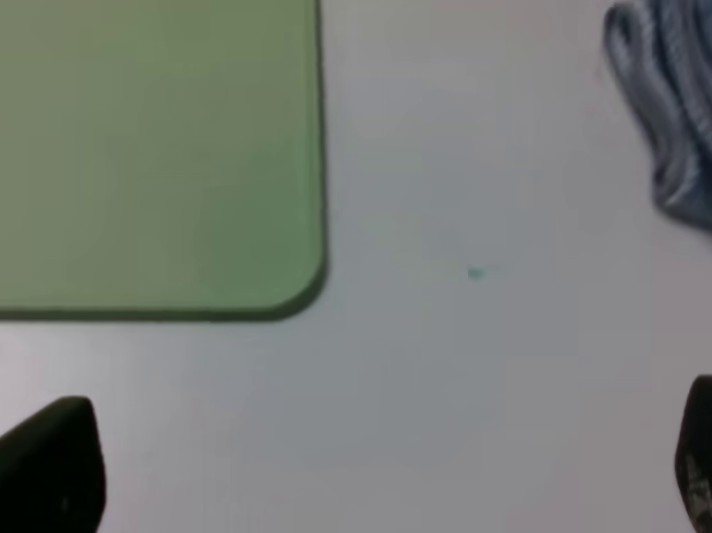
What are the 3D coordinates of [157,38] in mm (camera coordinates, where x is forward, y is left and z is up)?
(409, 116, 133)

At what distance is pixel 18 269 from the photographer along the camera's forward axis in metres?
0.35

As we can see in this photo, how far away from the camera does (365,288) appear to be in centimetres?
37.6

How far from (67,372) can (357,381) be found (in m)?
0.14

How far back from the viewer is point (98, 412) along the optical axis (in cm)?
33.5

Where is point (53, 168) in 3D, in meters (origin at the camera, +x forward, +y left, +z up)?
(0.374, 0.160, 0.052)

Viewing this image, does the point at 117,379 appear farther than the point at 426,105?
No

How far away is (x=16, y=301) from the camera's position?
347 mm

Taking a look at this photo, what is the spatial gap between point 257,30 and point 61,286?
0.19 m

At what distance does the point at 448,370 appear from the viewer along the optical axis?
36.7 centimetres

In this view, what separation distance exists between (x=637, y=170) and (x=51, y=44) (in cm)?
35.0

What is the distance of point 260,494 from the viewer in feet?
1.09

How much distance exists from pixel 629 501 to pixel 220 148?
283mm

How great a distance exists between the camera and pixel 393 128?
16.24 inches

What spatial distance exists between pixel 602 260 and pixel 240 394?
215 millimetres

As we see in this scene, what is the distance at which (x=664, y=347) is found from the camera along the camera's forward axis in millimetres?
388

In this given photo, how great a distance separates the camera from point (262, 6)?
0.42m

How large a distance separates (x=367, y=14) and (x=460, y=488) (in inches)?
11.26

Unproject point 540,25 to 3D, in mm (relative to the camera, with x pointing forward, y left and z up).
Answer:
(453, -119, 155)
